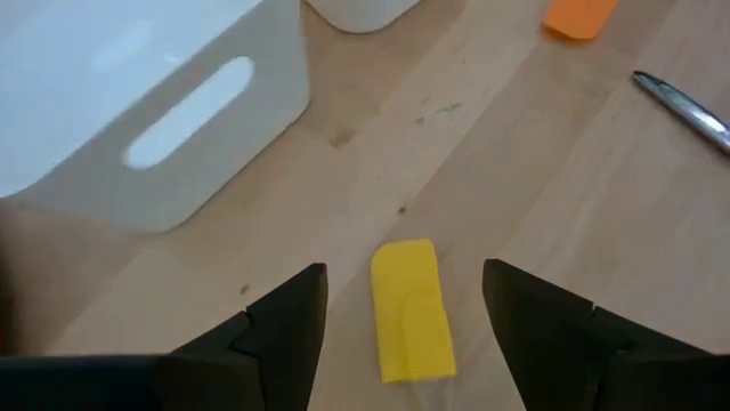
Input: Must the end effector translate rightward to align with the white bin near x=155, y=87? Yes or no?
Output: no
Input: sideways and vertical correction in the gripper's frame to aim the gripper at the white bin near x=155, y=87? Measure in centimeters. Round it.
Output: left by 8 cm and up by 5 cm
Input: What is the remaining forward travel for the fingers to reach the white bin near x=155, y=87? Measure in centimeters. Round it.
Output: ~3 cm
